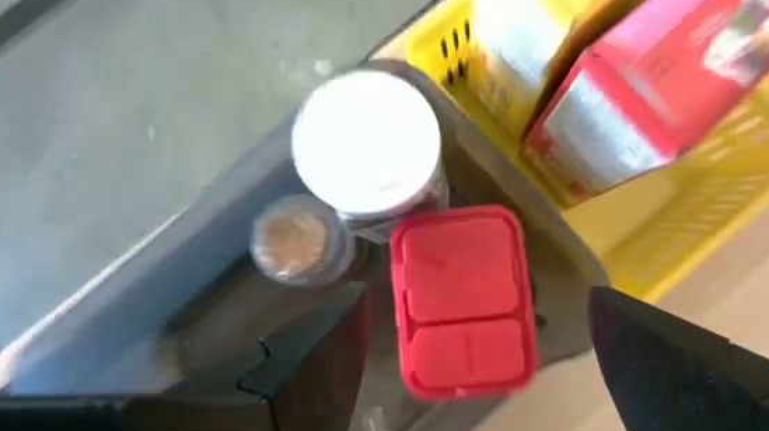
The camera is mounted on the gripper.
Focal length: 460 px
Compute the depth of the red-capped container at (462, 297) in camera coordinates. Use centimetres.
16.0 centimetres
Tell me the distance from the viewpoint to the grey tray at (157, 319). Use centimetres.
23.2 centimetres
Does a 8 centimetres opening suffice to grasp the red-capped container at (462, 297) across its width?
Yes
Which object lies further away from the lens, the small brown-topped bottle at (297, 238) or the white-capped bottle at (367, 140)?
The small brown-topped bottle
